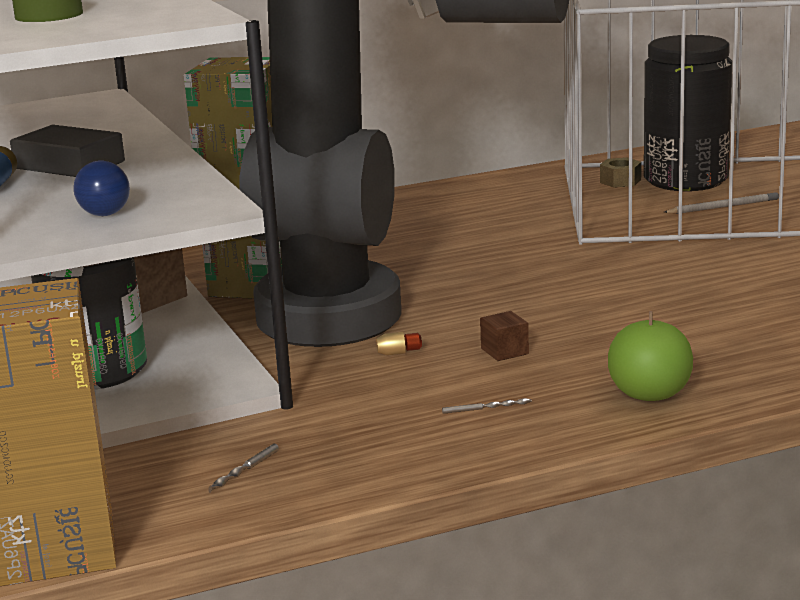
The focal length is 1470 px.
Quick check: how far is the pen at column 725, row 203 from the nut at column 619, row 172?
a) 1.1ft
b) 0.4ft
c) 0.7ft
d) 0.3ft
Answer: b
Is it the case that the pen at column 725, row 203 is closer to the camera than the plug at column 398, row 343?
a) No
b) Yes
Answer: a
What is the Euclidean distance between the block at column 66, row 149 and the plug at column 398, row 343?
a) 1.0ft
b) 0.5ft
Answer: a
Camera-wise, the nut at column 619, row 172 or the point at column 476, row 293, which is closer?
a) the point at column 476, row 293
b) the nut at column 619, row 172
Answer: a
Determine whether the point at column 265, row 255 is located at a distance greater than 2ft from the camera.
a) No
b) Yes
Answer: b
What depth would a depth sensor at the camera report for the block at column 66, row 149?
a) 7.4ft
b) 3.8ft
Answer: b
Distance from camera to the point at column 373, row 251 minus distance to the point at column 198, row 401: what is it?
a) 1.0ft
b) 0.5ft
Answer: a
